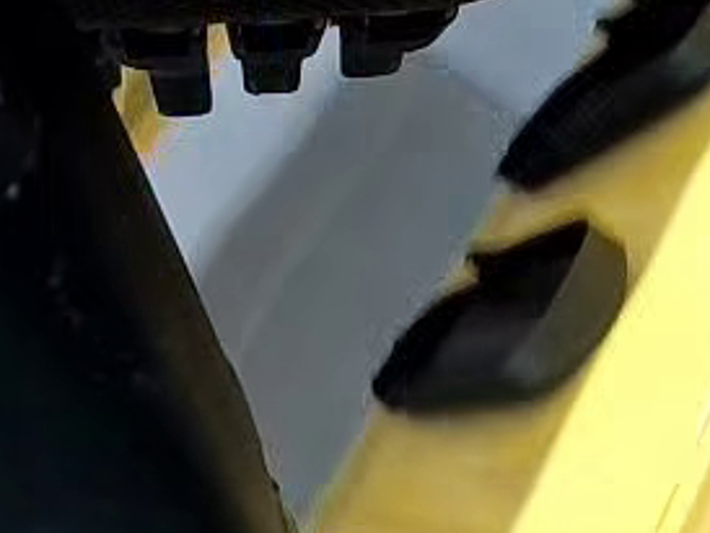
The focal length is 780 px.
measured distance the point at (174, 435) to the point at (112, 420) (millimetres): 8
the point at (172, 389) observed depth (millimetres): 79
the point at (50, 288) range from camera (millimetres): 66
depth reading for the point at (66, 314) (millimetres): 68
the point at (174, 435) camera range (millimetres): 80
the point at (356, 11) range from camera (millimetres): 82
